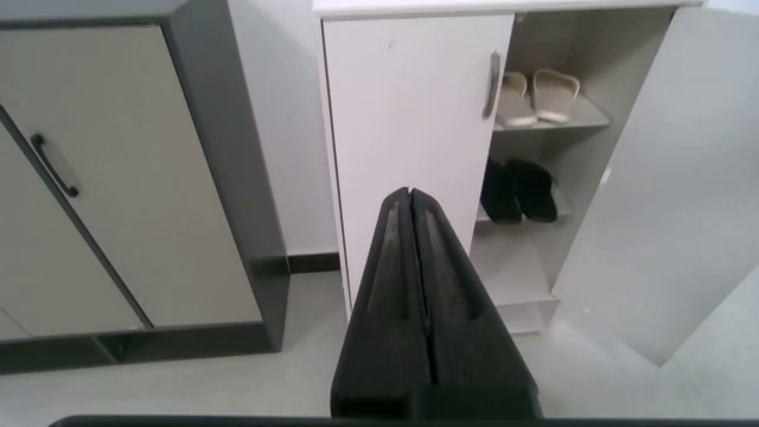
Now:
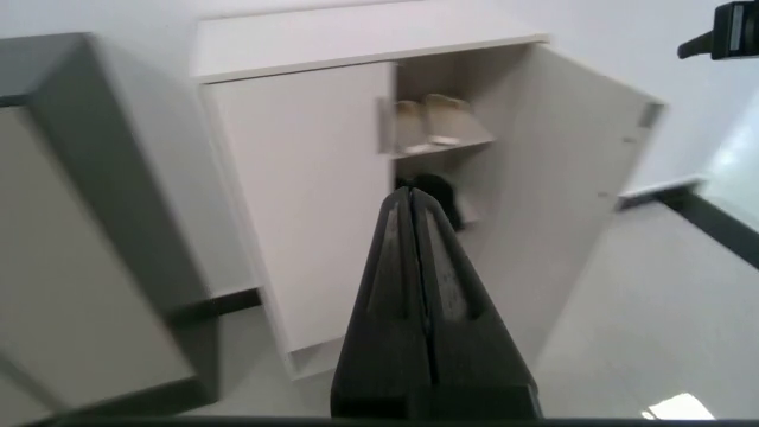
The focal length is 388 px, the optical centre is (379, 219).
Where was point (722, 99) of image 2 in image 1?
out of view
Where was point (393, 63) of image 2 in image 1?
[517, 16]
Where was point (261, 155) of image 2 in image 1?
[364, 104]
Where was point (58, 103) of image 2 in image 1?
[190, 31]
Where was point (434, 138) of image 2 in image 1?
[542, 113]
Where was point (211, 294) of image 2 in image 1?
[287, 252]
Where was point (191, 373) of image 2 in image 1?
[261, 318]
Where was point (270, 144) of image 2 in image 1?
[375, 92]
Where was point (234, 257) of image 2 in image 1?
[313, 219]
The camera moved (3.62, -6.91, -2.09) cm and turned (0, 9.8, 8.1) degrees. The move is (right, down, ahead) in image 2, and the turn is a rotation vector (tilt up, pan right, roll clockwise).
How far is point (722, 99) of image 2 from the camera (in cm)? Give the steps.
Same point in image 1: out of view, so can't triangulate
Estimated depth ≈ 135.3 cm
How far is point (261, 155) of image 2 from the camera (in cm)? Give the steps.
Same point in image 1: (364, 104)
Lens distortion: small
Corrected for the turn = (364, 104) rotated by (0, -9.8, -8.1) degrees = (280, 109)
Disparity in y = 109 − 155 = -46 px
Pixels from centre = 109 − 219 = -110 px
Depth = (focal length × move down − pixels from centre × move ahead) ÷ disparity = (388 × (-6.91) − (-110) × (-2.09)) ÷ (-46) = (-2681.08 − 229.9) ÷ (-46) = -2910.98 ÷ (-46) = 63.3 cm
